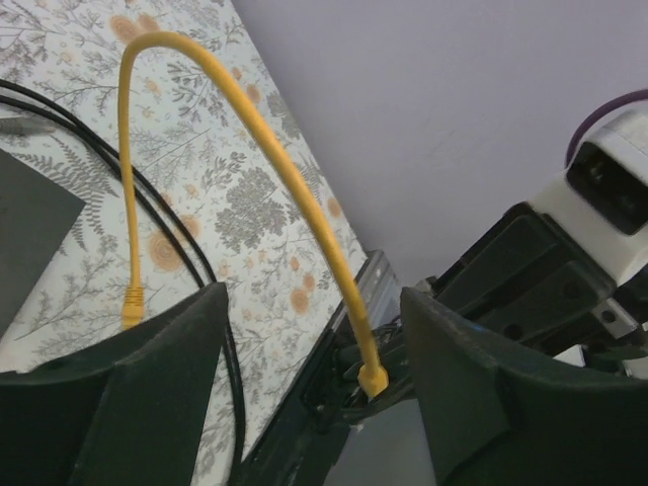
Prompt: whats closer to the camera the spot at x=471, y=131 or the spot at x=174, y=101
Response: The spot at x=174, y=101

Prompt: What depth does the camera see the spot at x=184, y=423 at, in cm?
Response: About 10.2 centimeters

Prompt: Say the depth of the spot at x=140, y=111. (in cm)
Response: About 44.7 centimeters

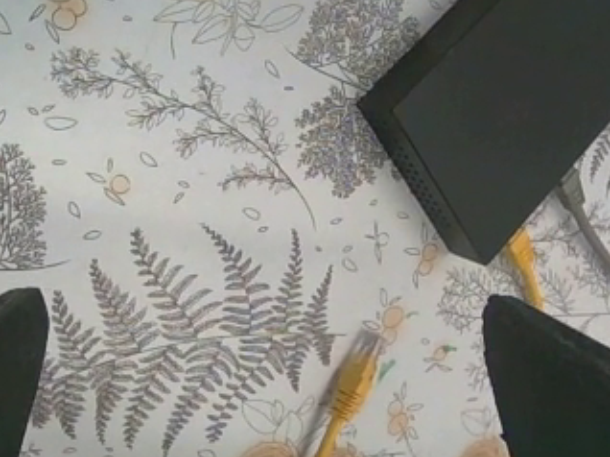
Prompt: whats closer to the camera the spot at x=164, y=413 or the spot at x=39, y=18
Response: The spot at x=39, y=18

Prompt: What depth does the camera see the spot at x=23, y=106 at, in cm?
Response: About 25.3 centimeters

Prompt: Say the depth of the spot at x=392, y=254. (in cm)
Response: About 36.1 centimeters

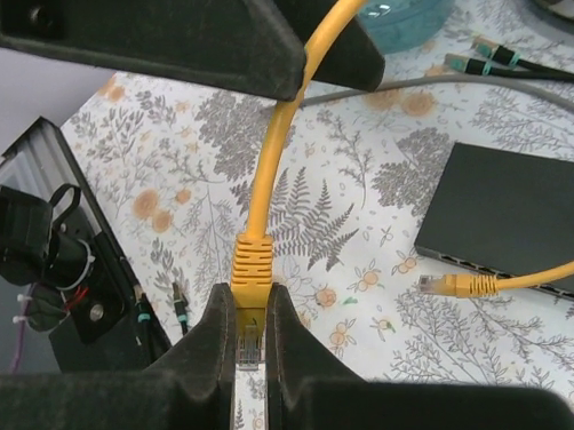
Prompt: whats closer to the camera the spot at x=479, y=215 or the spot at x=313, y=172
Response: The spot at x=479, y=215

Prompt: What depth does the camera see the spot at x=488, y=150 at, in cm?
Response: About 38.5 centimeters

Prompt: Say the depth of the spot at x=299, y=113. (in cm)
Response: About 51.3 centimeters

